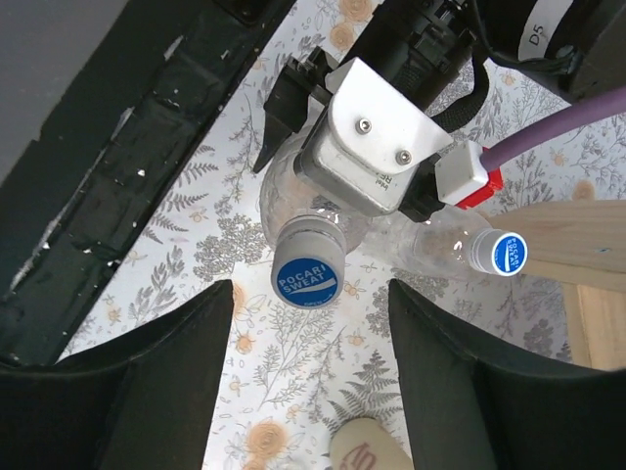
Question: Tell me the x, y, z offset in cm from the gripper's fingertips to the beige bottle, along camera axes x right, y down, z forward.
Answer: (5.4, 20.4, 26.2)

